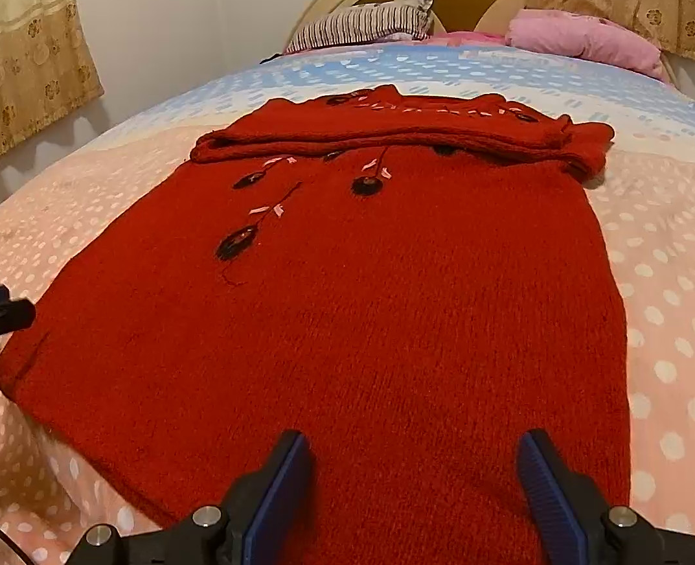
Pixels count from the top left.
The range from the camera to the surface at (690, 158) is 298 mm.
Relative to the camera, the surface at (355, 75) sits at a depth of 731 mm.
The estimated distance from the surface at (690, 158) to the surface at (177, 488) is 507 mm.
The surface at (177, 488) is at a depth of 112 mm.
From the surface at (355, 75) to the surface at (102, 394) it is 751 mm.
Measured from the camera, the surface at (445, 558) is 83 mm away.
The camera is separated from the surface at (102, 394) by 152 mm.
